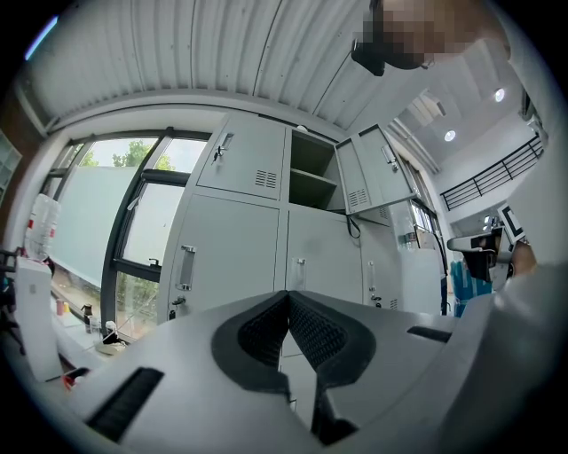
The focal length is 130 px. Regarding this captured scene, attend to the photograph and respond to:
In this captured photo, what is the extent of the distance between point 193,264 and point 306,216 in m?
0.353

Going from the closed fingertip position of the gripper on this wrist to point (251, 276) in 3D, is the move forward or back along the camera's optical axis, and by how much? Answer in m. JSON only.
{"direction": "forward", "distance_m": 0.213}

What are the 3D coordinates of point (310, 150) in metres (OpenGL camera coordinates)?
(0.134, 0.408, -0.658)

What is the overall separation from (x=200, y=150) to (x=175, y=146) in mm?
321

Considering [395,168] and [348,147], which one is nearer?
[395,168]

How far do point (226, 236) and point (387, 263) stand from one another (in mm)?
629

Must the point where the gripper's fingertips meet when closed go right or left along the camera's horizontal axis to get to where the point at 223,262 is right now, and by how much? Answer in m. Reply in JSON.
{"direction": "left", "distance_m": 0.163}

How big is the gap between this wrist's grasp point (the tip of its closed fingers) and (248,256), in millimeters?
250

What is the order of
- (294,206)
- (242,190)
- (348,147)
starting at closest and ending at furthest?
(242,190) → (294,206) → (348,147)

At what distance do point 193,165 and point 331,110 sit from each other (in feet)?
5.472

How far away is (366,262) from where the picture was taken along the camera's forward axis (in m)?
0.449

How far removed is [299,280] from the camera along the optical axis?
1.168 ft

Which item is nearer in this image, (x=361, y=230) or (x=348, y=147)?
(x=361, y=230)

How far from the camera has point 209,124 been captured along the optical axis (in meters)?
1.149

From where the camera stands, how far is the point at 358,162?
1.699 feet

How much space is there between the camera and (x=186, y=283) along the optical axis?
26.6 cm

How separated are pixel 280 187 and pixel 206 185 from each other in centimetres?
23.4

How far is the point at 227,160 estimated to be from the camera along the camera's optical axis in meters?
0.404

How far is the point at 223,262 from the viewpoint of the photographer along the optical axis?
12.27 inches

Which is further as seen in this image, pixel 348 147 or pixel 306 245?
pixel 348 147

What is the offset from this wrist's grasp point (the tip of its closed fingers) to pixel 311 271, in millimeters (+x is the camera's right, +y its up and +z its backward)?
(70, -81, -266)

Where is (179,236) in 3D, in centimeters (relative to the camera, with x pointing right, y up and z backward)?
(-27.1, -2.7, -29.2)

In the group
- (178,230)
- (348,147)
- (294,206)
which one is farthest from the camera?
(348,147)

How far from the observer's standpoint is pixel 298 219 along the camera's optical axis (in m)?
0.418

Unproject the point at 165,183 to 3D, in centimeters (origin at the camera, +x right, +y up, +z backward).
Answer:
(-106.8, 38.4, -93.2)

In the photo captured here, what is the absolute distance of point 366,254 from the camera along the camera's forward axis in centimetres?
46.0

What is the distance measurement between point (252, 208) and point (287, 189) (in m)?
0.140
